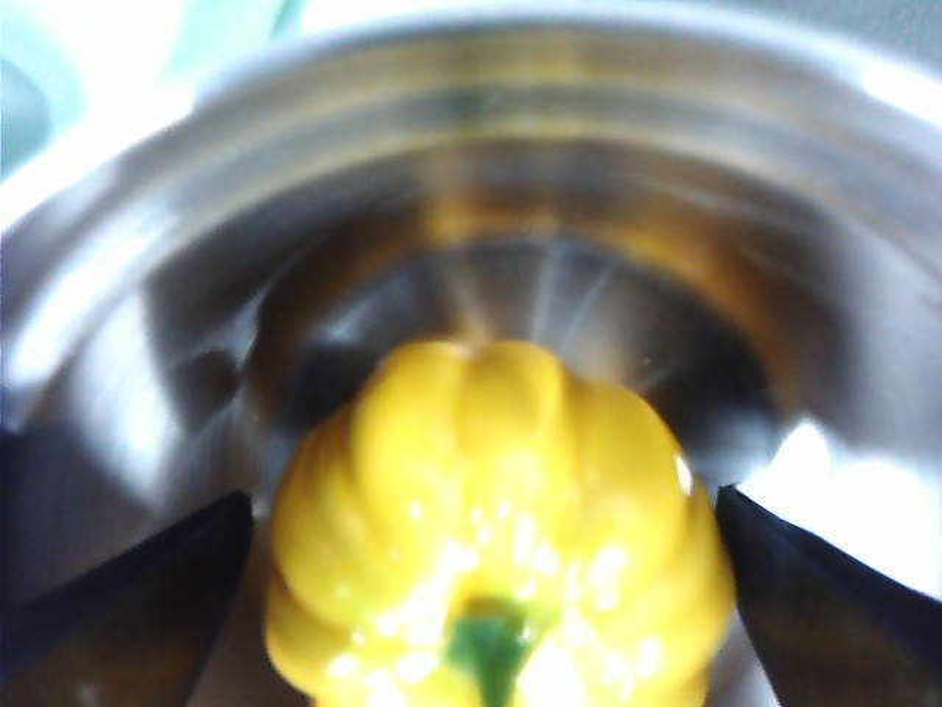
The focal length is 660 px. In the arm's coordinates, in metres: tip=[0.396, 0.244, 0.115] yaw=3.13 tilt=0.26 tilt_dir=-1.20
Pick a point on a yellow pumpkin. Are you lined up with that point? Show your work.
Yellow pumpkin: at (501, 500)
Where the gripper would land: (488, 511)
Error right in the picture ≈ 0.005 m
Error up in the picture ≈ 0.014 m
Picture right, in the arm's axes = (cos(yaw), sin(yaw)) = (cos(3.13), sin(3.13)) = (-1.000, 0.012)
Picture up, in the arm's axes = (-sin(yaw), cos(yaw)) = (-0.012, -1.000)
Move = error right * picture right + error up * picture up = 0.005 * (-1.000, 0.012) + 0.014 * (-0.012, -1.000) = (-0.005, -0.014) m
Goal = tip + move = (0.396, 0.244) + (-0.005, -0.014) = (0.391, 0.230) m
Length of the move = sqrt((-0.005)^2 + (-0.014)^2) = 0.015 m
Lined up (within 0.02 m)? 0.015 < 0.02, so yes
